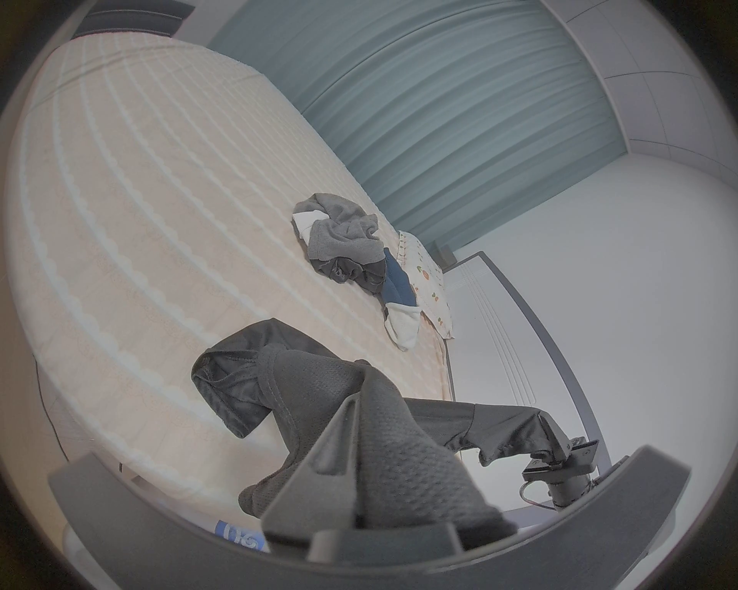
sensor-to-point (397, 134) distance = 1.23 metres
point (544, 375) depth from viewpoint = 0.50 metres
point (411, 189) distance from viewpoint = 1.46 metres
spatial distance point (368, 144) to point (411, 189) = 0.49 metres
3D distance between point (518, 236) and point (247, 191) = 1.59 metres
